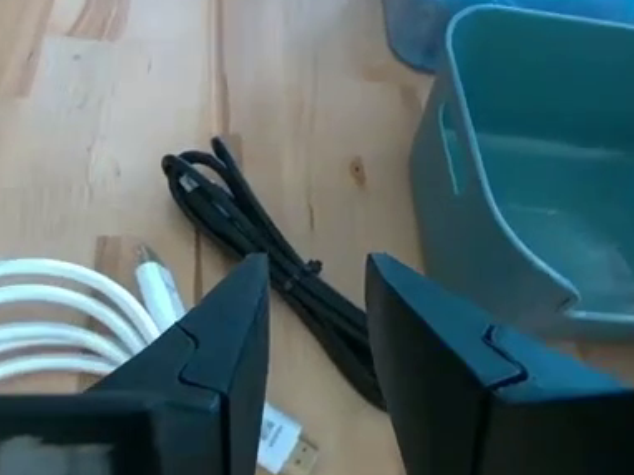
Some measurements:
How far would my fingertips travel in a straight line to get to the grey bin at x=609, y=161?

Roughly 0.29 m

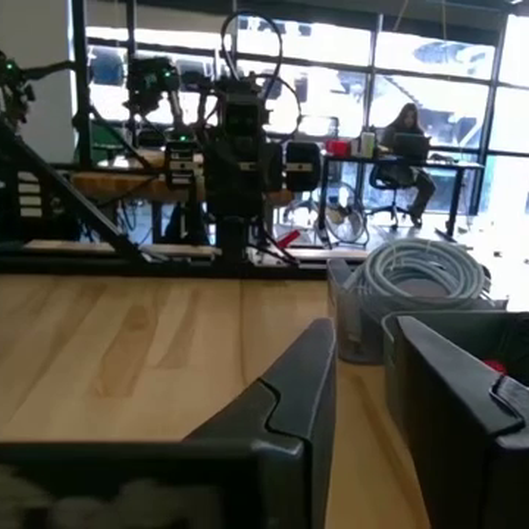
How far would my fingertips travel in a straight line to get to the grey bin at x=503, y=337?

Roughly 0.41 m

